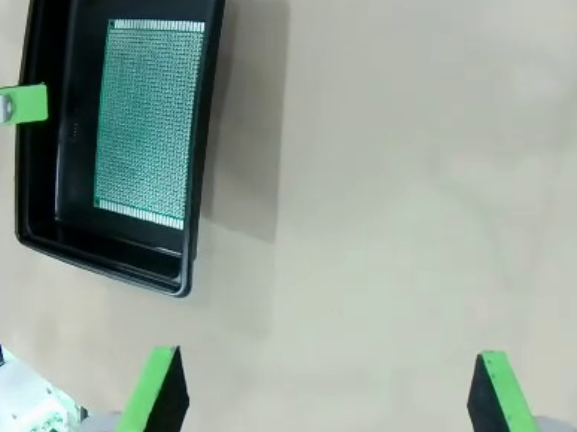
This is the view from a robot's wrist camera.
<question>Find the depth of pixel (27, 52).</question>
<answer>about 300mm</answer>
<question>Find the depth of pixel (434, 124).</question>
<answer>about 242mm</answer>
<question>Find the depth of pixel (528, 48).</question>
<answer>about 210mm</answer>
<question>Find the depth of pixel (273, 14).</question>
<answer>about 277mm</answer>
